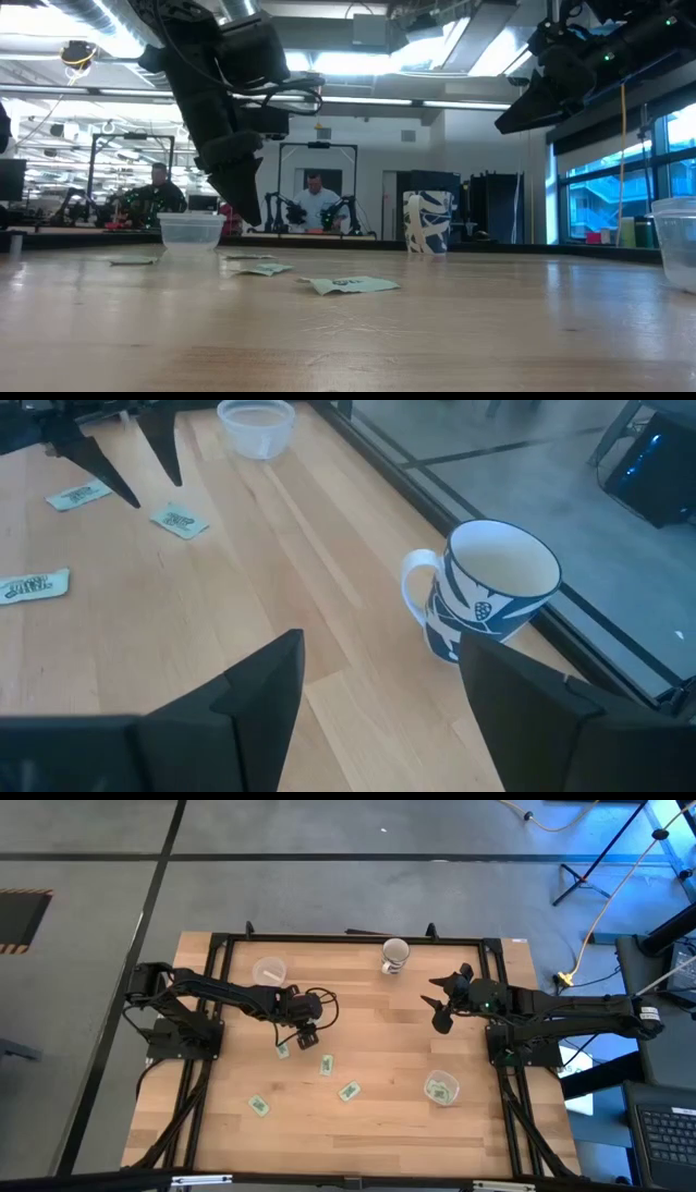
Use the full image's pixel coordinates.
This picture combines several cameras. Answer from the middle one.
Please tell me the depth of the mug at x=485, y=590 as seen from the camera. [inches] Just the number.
9.5

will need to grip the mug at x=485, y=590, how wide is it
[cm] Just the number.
11.9

